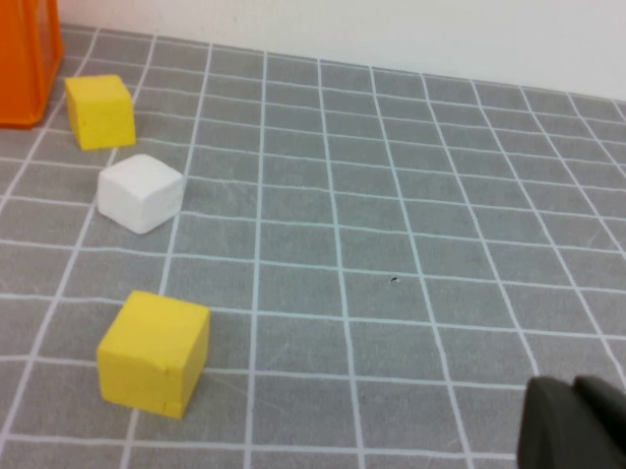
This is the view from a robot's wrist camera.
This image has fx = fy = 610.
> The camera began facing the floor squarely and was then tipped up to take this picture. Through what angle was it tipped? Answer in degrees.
52
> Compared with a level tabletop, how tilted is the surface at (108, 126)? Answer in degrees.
86
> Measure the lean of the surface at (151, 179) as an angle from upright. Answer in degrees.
85
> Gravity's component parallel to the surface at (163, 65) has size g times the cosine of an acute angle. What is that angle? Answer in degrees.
90
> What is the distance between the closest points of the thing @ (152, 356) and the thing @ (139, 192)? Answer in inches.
3.1
